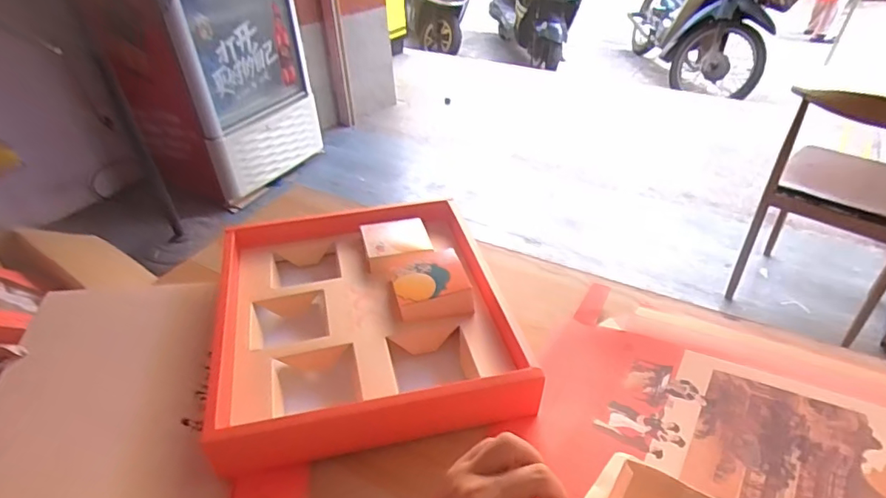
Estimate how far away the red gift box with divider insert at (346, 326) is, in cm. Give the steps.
Edges: (200, 439), (543, 376)
True size ≈ 41.2 cm
Size in pixels = √((543 − 200)² + (439 − 376)²) = 349 px
Focal length ≈ 530 px
Depth = focal length × true size / size in pixels = 530 × 41.2 / 349 = 62.6 cm
